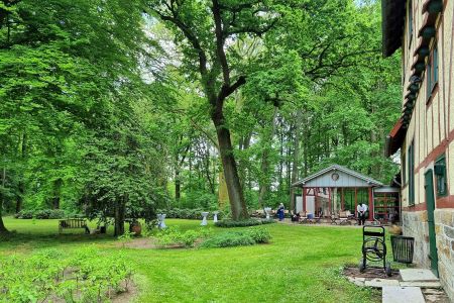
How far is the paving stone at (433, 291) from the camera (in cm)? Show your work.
Endpoints: (423, 291), (444, 291)
True size ≈ 35.9 cm
Size in pixels = 444 − 423 = 21 px
Focal length ≈ 400 px
Depth = focal length × true size ÷ size in pixels = 400 × 35.9 ÷ 21 = 683.8 cm
